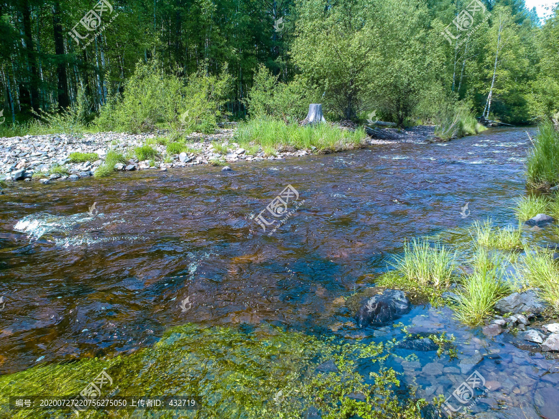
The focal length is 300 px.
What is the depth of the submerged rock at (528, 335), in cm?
277.1
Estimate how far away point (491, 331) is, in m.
2.914
